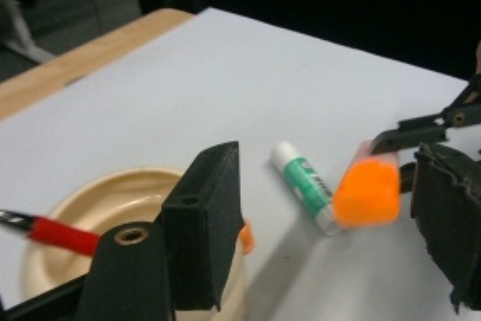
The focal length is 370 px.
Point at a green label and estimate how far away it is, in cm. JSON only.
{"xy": [305, 182], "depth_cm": 31.0}
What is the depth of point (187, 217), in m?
0.073
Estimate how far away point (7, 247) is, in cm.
27.0
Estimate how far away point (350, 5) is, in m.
0.988
